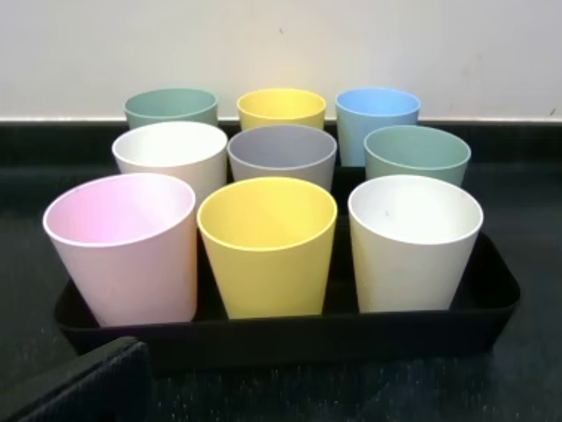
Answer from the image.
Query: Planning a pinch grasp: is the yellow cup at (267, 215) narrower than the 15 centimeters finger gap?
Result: Yes.
